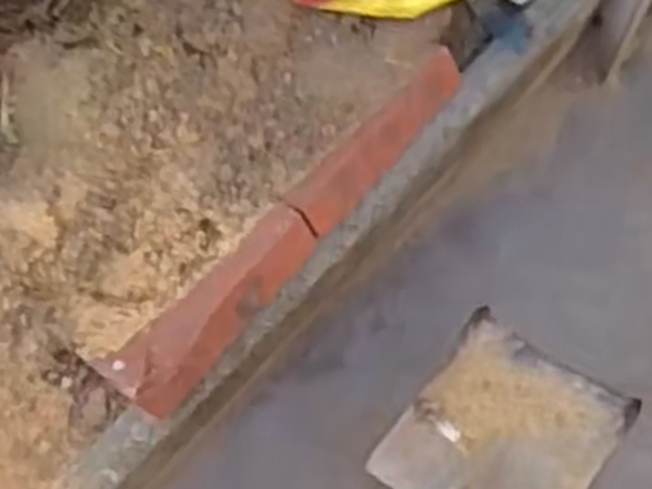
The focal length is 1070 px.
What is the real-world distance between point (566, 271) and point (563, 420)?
0.324 metres

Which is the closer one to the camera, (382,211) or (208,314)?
(208,314)

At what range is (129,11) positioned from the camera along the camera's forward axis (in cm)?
113.2

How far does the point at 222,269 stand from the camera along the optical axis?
102.0 centimetres

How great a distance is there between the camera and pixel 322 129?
1.078 metres

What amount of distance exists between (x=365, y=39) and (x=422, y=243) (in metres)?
0.332

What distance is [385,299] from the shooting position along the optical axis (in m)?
1.337

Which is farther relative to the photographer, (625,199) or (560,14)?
(625,199)

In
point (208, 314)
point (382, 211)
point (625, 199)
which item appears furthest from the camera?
point (625, 199)

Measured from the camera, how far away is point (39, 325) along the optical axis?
102.9 centimetres

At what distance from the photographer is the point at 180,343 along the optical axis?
1001 mm

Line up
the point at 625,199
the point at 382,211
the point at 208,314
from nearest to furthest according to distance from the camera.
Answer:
1. the point at 208,314
2. the point at 382,211
3. the point at 625,199

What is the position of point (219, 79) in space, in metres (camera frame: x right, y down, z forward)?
(-0.109, -0.169, 1.085)

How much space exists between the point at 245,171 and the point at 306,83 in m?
0.112

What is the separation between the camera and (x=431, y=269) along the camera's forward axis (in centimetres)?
134.9

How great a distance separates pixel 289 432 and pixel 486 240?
0.346 metres

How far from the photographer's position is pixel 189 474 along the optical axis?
4.123 feet

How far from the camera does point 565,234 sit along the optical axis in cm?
137.6

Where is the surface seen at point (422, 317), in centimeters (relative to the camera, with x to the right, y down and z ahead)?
(12.1, 9.1, 134.5)

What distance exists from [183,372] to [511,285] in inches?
20.10

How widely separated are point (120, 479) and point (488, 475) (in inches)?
13.85

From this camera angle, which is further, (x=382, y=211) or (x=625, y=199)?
(x=625, y=199)

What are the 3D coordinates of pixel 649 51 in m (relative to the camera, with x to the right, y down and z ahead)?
(0.439, -0.262, 1.432)
